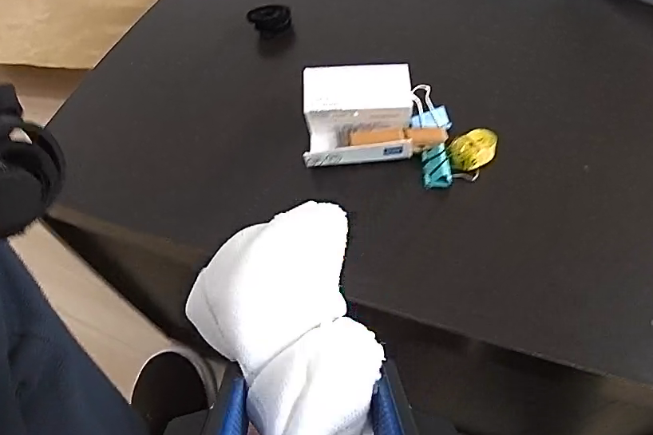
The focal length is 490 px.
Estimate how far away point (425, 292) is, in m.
0.254
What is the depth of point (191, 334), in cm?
63.6
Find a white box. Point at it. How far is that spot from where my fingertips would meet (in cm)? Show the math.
Where the fingertips would meet: at (310, 391), depth ≈ 12.9 cm
White box: at (344, 100), depth ≈ 28.4 cm
Forward = object depth - fingertip depth = 28.4 - 12.9 = 15.5 cm
Right of the fingertips ≈ 2.2 cm
Down from the fingertips ≈ -13.0 cm
Distance = √(forward² + right² + down²) = √(15.5² + 2.2² + (-13.0)²) = 20.3 cm
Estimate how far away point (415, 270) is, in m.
0.262
